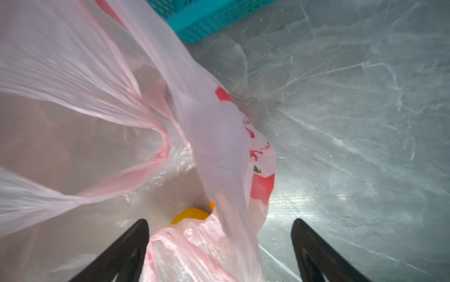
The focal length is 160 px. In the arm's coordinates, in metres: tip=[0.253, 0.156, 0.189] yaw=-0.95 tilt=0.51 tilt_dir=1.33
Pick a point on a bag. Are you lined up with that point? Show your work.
Bag: at (74, 61)
Spot straight below the gripper: (254, 159)
Offset right in the image ~ -0.094 m
Offset up in the image ~ 0.095 m
Image right, in the arm's axes = (cos(yaw), sin(yaw)) = (cos(-0.95), sin(-0.95)) = (0.582, -0.813)
Image up, in the arm's axes = (-sin(yaw), cos(yaw)) = (0.813, 0.582)
Move = offset right * image right + offset up * image up = -0.094 * (0.582, -0.813) + 0.095 * (0.813, 0.582) = (0.023, 0.132) m
New position = tip + move = (0.253, 0.156) + (0.023, 0.132) = (0.276, 0.288) m
Distance to move = sqrt(0.023**2 + 0.132**2) = 0.134 m
Lined up (within 0.02 m)? 0.134 >= 0.02, so no
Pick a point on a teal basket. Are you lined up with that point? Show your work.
Teal basket: at (196, 19)
Spot straight below the gripper: (254, 159)
Offset right in the image ~ -0.049 m
Offset up in the image ~ 0.158 m
Image right, in the arm's axes = (cos(yaw), sin(yaw)) = (cos(-0.95), sin(-0.95)) = (0.582, -0.813)
Image up, in the arm's axes = (-sin(yaw), cos(yaw)) = (0.813, 0.582)
Move = offset right * image right + offset up * image up = -0.049 * (0.582, -0.813) + 0.158 * (0.813, 0.582) = (0.100, 0.132) m
New position = tip + move = (0.253, 0.156) + (0.100, 0.132) = (0.353, 0.288) m
Distance to move = sqrt(0.100**2 + 0.132**2) = 0.166 m
Lined up (within 0.02 m)? 0.166 >= 0.02, so no
